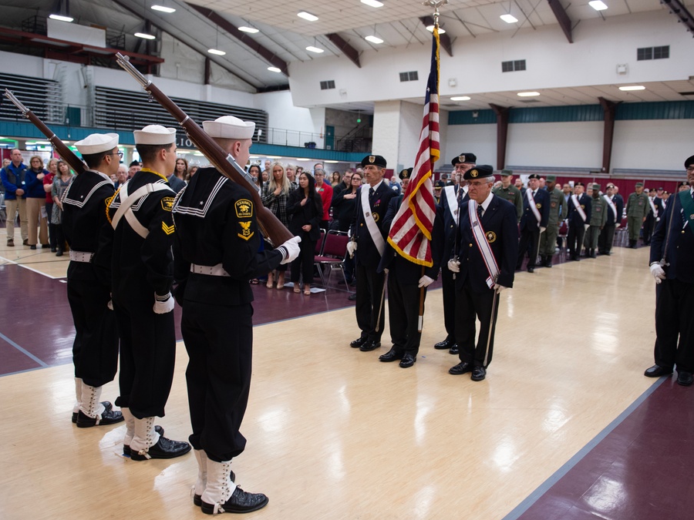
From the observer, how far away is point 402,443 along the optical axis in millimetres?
3422

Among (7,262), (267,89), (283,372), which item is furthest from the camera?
(267,89)

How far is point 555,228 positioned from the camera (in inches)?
452

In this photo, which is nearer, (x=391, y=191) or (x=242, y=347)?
(x=242, y=347)

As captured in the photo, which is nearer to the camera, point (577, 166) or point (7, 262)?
point (7, 262)

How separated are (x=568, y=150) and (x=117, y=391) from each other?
76.7ft

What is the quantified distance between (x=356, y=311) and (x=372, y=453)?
225cm

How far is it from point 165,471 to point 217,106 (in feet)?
96.1

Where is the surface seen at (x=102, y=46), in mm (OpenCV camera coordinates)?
(-11136, -9746, 25295)

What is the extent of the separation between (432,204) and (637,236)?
535 inches

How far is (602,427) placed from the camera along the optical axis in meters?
3.79

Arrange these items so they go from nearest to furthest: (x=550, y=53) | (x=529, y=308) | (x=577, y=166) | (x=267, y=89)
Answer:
(x=529, y=308)
(x=550, y=53)
(x=577, y=166)
(x=267, y=89)

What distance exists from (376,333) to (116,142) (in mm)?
2916

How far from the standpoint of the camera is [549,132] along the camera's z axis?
24.3 meters

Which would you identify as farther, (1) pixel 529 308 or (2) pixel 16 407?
(1) pixel 529 308

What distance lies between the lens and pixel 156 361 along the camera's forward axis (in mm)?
2963

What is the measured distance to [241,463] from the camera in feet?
10.3

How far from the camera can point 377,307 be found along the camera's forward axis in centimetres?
527

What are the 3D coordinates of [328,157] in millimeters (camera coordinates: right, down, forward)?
(-965, -5242, 28357)

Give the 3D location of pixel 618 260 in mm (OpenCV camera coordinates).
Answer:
(6397, 0, 13062)

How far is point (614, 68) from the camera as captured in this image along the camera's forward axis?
58.7ft

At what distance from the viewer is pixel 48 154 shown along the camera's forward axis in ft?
71.4

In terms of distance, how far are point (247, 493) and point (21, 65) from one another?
26.7 metres
